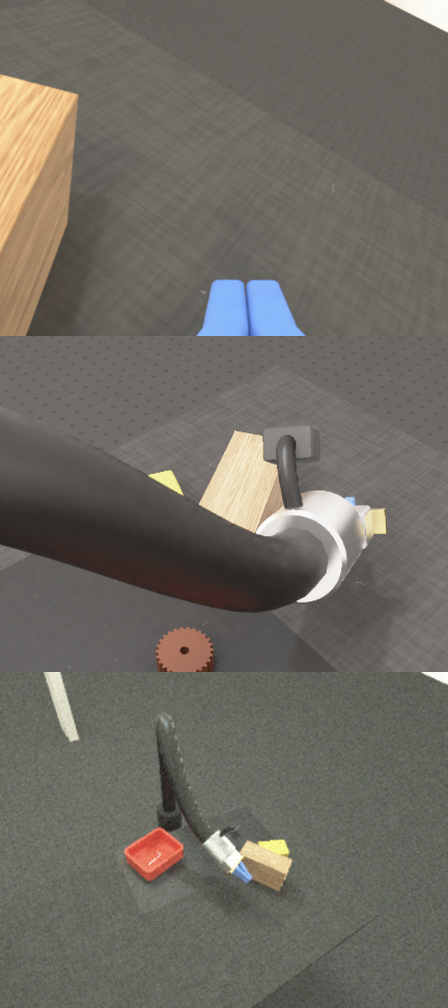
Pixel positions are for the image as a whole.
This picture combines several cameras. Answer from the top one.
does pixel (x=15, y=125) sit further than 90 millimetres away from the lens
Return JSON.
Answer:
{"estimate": true}
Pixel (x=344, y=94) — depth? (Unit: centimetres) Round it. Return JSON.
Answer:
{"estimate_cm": 218}
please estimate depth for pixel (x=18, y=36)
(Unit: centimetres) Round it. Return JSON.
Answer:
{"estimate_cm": 34}
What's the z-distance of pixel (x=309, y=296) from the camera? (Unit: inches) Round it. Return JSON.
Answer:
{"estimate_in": 10}
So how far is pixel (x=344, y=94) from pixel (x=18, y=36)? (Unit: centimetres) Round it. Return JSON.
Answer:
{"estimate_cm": 204}
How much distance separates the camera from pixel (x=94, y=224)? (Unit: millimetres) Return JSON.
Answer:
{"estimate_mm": 234}
